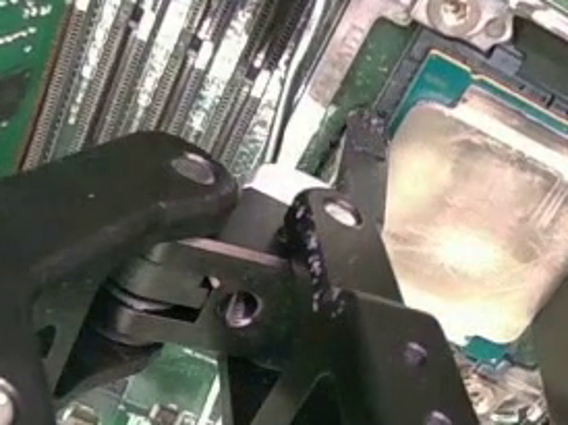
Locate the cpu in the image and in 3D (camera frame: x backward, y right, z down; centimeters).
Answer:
[492, 224], at (-14.5, 3.7, 0.2)

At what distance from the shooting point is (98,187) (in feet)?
0.32

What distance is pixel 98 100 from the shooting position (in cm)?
15.2

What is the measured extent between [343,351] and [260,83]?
0.07 m

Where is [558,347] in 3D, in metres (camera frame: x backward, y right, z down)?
(-0.139, 0.048, 0.024)

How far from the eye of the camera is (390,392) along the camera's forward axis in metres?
0.08

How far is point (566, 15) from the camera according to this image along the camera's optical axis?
0.13 m

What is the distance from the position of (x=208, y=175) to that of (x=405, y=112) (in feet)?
0.15

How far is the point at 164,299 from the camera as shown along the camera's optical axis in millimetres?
103

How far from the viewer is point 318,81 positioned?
0.476 feet

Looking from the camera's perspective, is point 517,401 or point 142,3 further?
point 517,401

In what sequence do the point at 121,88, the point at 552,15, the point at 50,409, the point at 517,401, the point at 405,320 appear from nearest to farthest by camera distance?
the point at 50,409 < the point at 405,320 < the point at 552,15 < the point at 121,88 < the point at 517,401

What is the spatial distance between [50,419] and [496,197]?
9.6 cm

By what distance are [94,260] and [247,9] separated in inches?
2.61

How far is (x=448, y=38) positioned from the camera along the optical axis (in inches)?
5.36

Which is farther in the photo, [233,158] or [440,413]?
[233,158]

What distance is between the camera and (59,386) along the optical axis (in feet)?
0.31

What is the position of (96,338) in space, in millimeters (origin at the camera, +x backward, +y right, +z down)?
(-100, -22, 15)
